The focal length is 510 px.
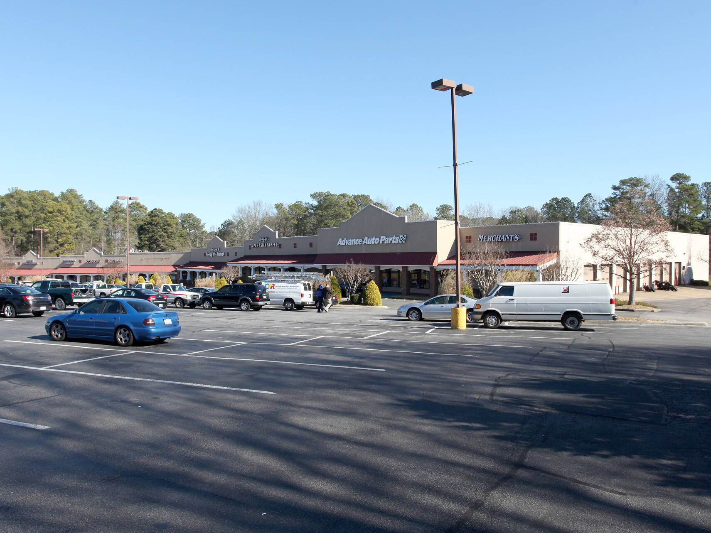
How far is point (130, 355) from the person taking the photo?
44.7ft

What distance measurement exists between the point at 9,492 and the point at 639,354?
1393cm

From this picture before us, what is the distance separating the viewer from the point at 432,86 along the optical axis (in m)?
19.0

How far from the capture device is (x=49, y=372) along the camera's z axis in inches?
451

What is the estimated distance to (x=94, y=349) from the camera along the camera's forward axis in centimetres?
1462

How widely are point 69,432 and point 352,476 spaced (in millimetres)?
4332

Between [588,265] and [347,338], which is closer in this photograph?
[347,338]

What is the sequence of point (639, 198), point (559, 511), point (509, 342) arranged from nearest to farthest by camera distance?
1. point (559, 511)
2. point (509, 342)
3. point (639, 198)

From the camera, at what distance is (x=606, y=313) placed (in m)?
19.6

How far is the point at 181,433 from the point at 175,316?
9.27 m

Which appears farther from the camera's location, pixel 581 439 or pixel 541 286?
pixel 541 286

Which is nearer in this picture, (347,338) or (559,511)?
(559,511)

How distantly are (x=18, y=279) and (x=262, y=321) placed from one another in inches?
2656

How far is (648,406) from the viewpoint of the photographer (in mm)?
8416

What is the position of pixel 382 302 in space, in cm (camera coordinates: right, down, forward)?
(203, 276, 3895)

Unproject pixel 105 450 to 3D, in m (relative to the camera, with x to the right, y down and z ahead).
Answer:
(-3.19, 2.34, 6.52)

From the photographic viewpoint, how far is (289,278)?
148 feet

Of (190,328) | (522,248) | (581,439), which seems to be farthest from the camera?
(522,248)

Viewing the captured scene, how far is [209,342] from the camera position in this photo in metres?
16.4

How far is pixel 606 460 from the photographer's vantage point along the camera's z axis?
20.1 feet

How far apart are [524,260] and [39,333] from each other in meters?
30.5

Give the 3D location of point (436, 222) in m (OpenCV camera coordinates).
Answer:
(6.84, -3.70, 42.79)

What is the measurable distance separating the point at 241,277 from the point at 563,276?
31509 millimetres
